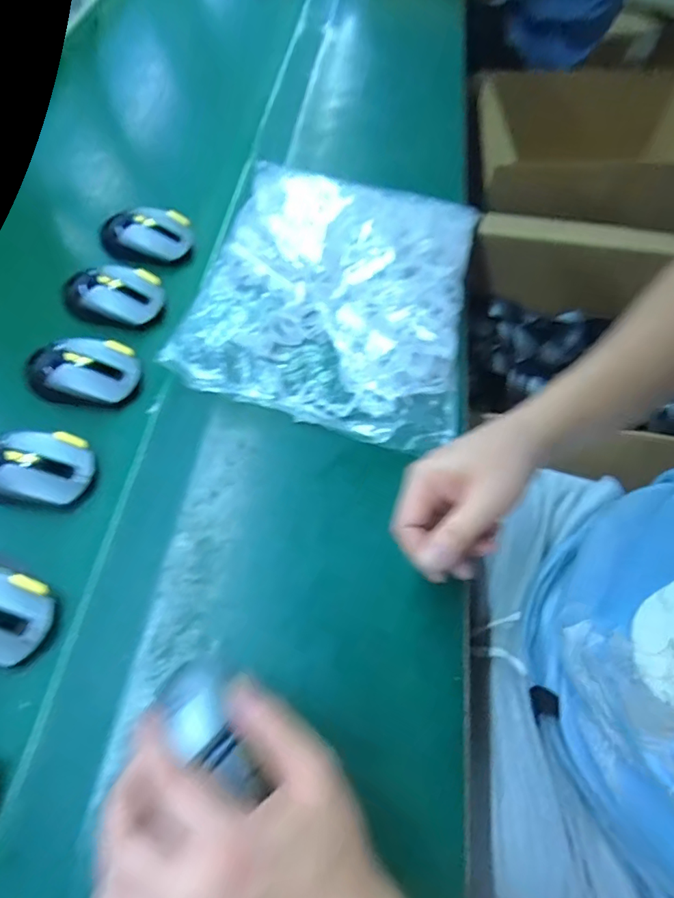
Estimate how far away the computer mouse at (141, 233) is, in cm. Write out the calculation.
Opposite edges: (100, 232), (194, 240)
True size ≈ 11.6 cm
Size in the image = √((194 − 100)² + (240 − 232)²) = 94 px
Focal length ≈ 490 px
Distance = focal length × true size / size in the image = 490 × 11.6 / 94 = 60.5 cm
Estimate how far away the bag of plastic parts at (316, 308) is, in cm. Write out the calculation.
Opposite edges: (158, 357), (459, 432)
True size ≈ 34.3 cm
Size in the image = √((459 − 158)² + (432 − 357)²) = 310 px
Distance = focal length × true size / size in the image = 490 × 34.3 / 310 = 54.2 cm
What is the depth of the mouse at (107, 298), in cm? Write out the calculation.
Opposite edges: (63, 288), (165, 304)
True size ≈ 11.5 cm
Size in the image = √((165 − 63)² + (304 − 288)²) = 103 px
Distance = focal length × true size / size in the image = 490 × 11.5 / 103 = 54.7 cm
